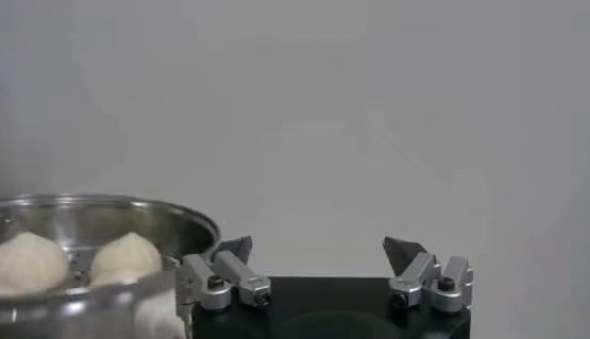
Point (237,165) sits 0.636 m from the camera.
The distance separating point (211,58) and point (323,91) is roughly 0.240 m.
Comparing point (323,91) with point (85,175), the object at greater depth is point (85,175).
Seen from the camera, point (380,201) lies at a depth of 0.522 m.
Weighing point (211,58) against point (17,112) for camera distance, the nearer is point (211,58).
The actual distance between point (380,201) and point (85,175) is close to 0.699 m.
